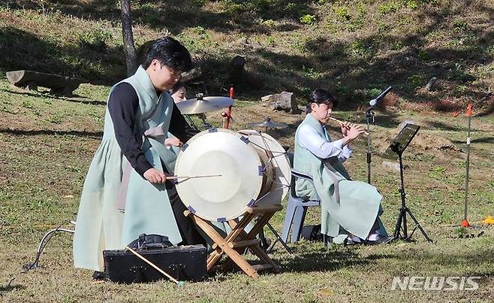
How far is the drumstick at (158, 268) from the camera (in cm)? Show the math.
Edges: (125, 247), (182, 284)
Actual size across the view ≈ 43.9 cm
Size in the image = √((182 - 125)² + (284 - 247)²) = 68 px
Focal length ≈ 1700 px
Distance = focal length × actual size / size in the image = 1700 × 43.9 / 68 = 1097.5 cm
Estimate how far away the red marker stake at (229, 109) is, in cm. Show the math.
Edges: (230, 85), (225, 128)
Actual size across the view ≈ 37.6 cm
Size in the image = √((230 - 225)² + (128 - 85)²) = 43 px
Distance = focal length × actual size / size in the image = 1700 × 37.6 / 43 = 1486.5 cm
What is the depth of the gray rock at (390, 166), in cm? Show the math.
Edges: (382, 163), (399, 167)
Actual size across the view ≈ 35.6 cm
Size in the image = √((399 - 382)² + (167 - 163)²) = 17 px
Distance = focal length × actual size / size in the image = 1700 × 35.6 / 17 = 3560.0 cm
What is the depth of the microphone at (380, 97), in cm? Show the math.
Edges: (369, 105), (392, 88)
Actual size across the view ≈ 27.7 cm
Size in the image = √((392 - 369)² + (105 - 88)²) = 29 px
Distance = focal length × actual size / size in the image = 1700 × 27.7 / 29 = 1623.8 cm
